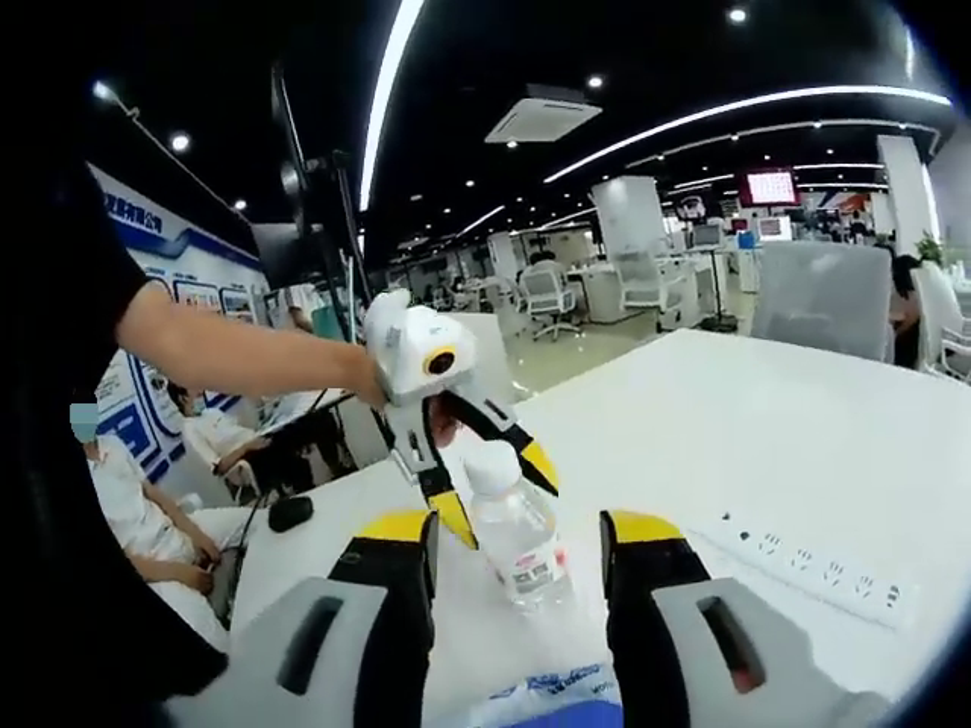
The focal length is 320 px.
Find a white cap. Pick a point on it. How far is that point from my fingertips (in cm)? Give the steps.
Where the fingertips would meet: at (539, 502), depth ~ 12.8 cm
White cap: at (493, 470), depth ~ 18.9 cm
Forward = object depth - fingertip depth = 18.9 - 12.8 = 6.1 cm
Right of the fingertips ~ -2.3 cm
Down from the fingertips ~ 0.5 cm
Total distance = sqrt(forward**2 + right**2 + down**2) = sqrt(6.1**2 + (-2.3)**2 + 0.5**2) = 6.5 cm
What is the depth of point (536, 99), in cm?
216.0
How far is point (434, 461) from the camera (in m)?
0.233
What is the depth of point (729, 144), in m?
3.325
